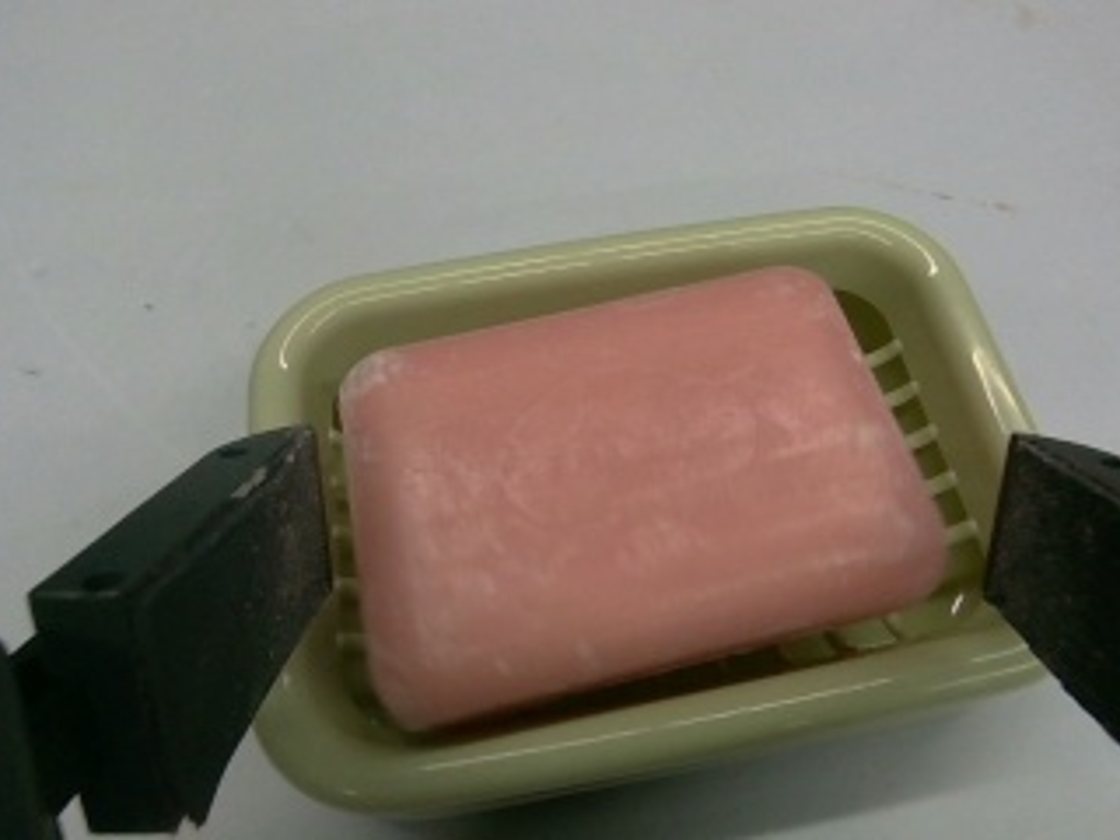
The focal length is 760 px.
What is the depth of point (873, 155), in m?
0.184
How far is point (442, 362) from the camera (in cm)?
10.6
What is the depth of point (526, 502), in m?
0.098
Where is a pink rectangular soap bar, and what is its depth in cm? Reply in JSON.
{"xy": [635, 481], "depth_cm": 10.0}
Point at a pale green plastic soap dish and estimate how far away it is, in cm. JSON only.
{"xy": [960, 330], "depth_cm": 12.5}
